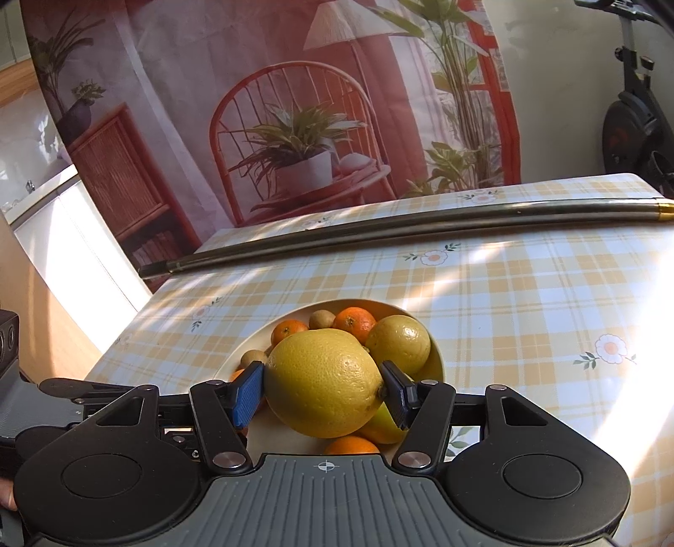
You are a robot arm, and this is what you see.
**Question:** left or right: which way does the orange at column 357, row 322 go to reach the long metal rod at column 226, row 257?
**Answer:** Left

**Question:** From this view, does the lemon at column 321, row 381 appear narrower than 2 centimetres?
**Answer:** No

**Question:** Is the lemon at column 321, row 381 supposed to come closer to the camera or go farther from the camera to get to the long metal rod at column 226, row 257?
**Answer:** Farther

